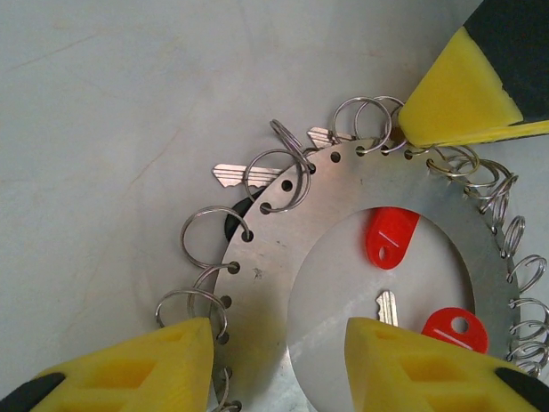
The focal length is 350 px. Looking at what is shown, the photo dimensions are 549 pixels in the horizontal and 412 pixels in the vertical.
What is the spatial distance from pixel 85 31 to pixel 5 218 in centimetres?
6.4

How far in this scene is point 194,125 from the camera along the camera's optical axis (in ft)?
0.402

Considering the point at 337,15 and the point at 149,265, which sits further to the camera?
the point at 337,15

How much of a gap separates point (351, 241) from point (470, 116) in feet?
0.199

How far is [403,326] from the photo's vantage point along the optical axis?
145 mm

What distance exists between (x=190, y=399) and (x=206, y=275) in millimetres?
48

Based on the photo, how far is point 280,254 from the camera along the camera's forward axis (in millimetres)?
129

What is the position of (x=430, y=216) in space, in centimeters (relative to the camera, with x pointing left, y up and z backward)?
(-6.7, -0.5, -15.1)

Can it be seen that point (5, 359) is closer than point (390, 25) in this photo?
Yes

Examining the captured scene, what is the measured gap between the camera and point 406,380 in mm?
61

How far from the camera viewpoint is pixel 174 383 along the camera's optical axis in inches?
2.52

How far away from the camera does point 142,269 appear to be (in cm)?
11.3

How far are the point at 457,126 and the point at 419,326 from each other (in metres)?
0.083

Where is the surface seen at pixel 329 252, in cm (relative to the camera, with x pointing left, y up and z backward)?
(-2.1, -1.8, -13.6)

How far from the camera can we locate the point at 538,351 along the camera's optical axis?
0.553 ft

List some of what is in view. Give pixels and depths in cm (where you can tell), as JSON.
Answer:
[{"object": "keyring", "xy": [273, 259]}, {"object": "silver key", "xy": [240, 174], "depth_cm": 12.6}, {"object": "bare key blade", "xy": [387, 308], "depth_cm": 14.3}]

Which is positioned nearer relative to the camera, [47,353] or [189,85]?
[47,353]

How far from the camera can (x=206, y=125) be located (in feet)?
0.407
